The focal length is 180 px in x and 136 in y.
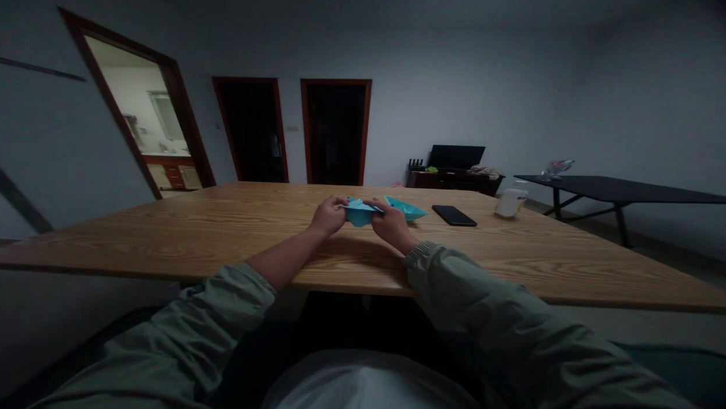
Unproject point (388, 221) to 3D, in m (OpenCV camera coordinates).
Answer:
(0.049, 0.043, 0.353)

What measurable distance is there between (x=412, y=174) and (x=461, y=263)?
2406 millimetres

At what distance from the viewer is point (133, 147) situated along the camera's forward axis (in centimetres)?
129.8

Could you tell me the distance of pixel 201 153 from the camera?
199.0 centimetres

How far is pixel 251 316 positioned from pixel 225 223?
1.158 ft

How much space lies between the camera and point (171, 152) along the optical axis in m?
2.580

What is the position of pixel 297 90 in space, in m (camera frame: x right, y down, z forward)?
(-0.790, -1.807, 2.061)

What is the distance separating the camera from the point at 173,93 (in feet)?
5.067

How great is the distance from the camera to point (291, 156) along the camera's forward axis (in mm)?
2468

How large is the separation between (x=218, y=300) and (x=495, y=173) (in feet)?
9.906

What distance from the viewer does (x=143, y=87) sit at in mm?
1770

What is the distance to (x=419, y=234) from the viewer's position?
0.485 metres

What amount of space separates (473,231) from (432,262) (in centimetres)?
29.7

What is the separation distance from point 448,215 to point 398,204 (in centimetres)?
17.3

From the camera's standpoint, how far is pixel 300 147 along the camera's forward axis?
7.793 feet

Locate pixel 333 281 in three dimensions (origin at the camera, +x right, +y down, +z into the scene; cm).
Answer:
(-5.0, 17.3, 30.8)

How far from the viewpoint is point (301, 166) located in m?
2.479
